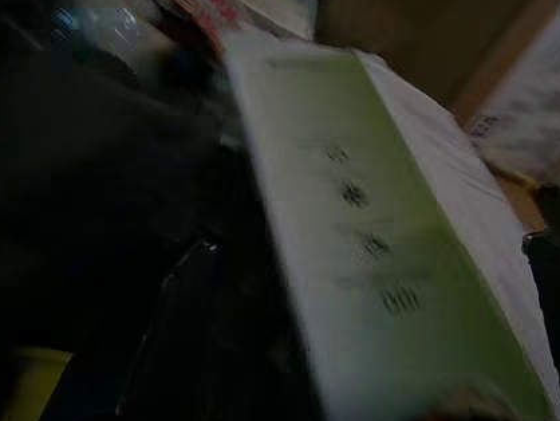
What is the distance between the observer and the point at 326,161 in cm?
15.7

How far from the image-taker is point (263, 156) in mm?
155

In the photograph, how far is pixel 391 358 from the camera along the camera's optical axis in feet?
0.397

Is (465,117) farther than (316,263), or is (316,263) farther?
(465,117)

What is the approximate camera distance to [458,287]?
13.6cm

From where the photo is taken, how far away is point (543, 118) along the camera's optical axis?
27.7 centimetres

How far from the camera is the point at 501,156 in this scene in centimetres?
29.1

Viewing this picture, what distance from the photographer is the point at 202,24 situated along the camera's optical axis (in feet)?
0.900

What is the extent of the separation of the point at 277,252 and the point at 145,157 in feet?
0.134

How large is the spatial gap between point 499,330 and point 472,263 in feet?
0.062

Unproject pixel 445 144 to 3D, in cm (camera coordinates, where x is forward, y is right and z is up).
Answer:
(18.8, 5.8, 2.3)

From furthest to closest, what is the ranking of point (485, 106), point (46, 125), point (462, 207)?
point (485, 106)
point (462, 207)
point (46, 125)

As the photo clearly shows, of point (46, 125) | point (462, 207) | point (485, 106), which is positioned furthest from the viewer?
point (485, 106)

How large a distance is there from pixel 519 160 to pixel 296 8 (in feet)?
0.505

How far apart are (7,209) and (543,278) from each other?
97mm

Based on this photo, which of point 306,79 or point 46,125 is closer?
point 46,125

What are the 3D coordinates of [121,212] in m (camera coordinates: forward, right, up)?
(0.113, -0.032, 0.000)

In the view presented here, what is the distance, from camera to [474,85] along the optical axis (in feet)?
0.783

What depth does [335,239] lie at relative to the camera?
5.53 inches

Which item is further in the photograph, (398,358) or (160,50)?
(160,50)

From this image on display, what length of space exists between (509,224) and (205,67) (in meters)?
0.126

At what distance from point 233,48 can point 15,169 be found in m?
0.101

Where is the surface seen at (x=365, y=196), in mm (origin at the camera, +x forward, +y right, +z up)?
(151, 23, 4)
